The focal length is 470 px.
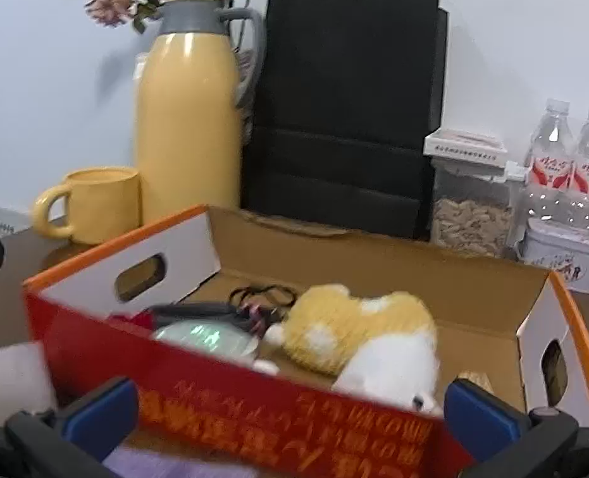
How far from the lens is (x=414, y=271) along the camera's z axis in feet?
1.291

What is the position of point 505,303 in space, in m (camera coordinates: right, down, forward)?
(0.180, 0.053, 0.370)

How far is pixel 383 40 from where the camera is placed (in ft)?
1.808

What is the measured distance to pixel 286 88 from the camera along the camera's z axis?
2.073 ft

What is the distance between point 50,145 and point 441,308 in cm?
100.0

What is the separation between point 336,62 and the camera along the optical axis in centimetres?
59.0

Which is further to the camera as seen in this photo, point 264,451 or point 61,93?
point 61,93

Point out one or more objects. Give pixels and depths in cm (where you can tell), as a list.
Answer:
- yellow mug (95,207): 51.1 cm
- yellow-and-white plush toy (367,333): 28.0 cm
- black paper bag (348,99): 59.3 cm
- yellow jug (190,112): 53.4 cm
- shiny disc (203,339)

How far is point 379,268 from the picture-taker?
0.404 m

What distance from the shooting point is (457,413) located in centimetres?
11.9

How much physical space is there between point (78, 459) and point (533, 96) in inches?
26.88

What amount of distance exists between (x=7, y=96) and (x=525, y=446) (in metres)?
1.352

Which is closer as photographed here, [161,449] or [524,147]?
[161,449]

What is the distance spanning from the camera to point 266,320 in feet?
1.065

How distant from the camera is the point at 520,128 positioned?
0.604 metres

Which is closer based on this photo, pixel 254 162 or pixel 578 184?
pixel 578 184

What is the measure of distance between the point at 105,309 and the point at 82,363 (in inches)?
2.86

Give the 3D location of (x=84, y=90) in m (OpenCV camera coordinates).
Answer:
(-0.463, -0.336, 0.934)
